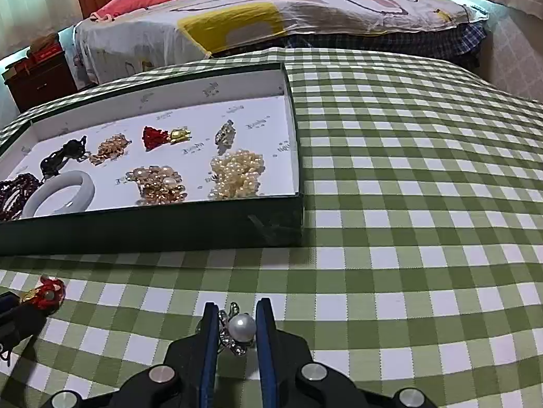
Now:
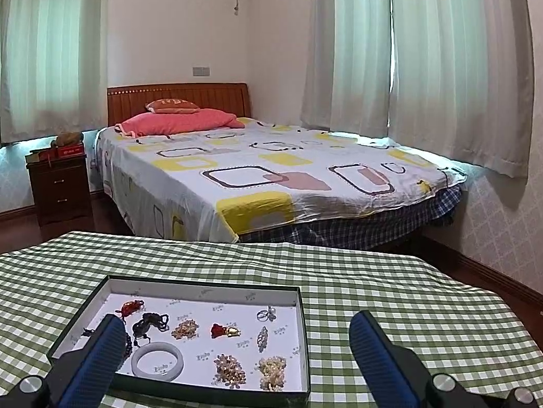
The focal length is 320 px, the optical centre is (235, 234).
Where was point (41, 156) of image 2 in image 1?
[17, 67]
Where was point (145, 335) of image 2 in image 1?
[57, 173]
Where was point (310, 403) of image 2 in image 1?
[314, 231]
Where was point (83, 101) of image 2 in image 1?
[51, 3]
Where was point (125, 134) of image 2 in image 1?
[101, 19]
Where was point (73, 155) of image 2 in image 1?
[50, 55]
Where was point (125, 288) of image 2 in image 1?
[51, 128]
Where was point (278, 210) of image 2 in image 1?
[259, 20]
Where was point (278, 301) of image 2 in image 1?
[255, 91]
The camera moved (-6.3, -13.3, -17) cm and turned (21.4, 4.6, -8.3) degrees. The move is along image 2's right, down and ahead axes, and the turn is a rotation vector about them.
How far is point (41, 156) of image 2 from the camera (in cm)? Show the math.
In image 1: (17, 67)
Lens distortion: too large to triangulate
Depth: about 194.6 cm
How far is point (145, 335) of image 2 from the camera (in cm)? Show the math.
In image 1: (57, 173)
Lens distortion: too large to triangulate
Depth: about 44.0 cm
